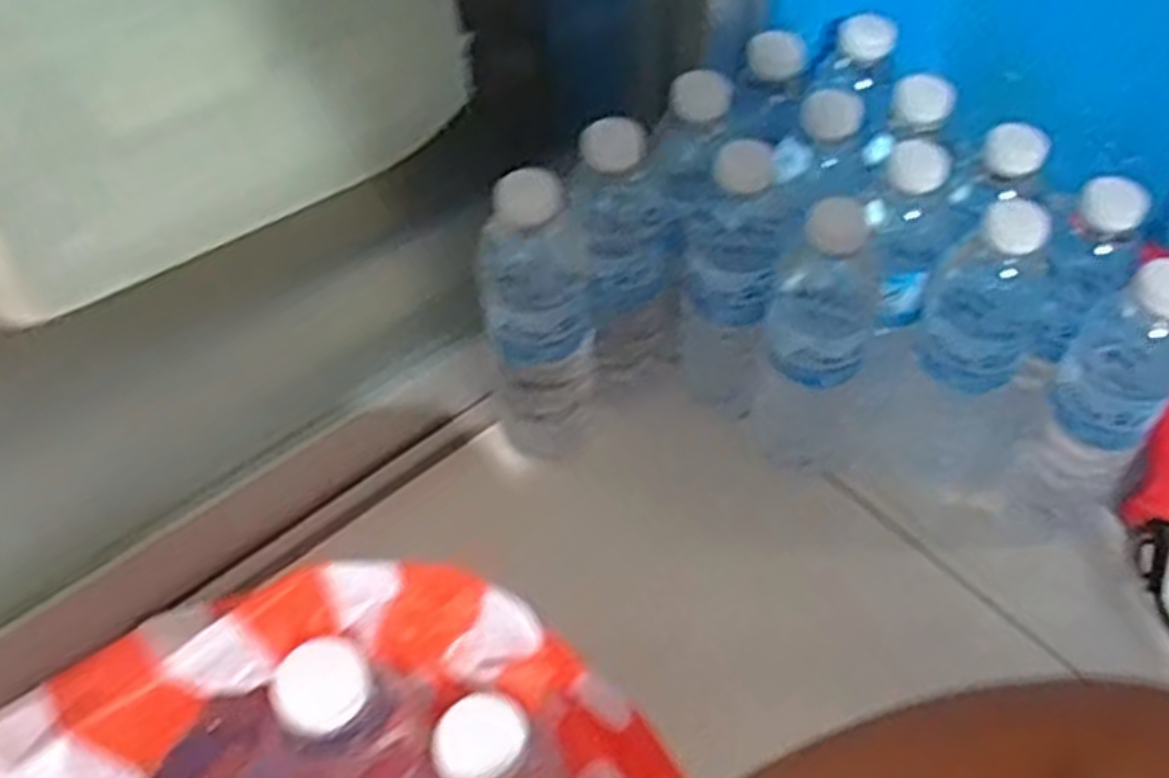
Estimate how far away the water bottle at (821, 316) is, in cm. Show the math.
Edges: (853, 197), (784, 467)
Actual span: about 16.0 cm
Span in the image = sqrt((853 - 784)^2 + (467 - 197)^2) = 279 px
Focal length: about 1070 px
Depth = focal length * actual span / span in the image = 1070 * 16.0 / 279 = 61.4 cm
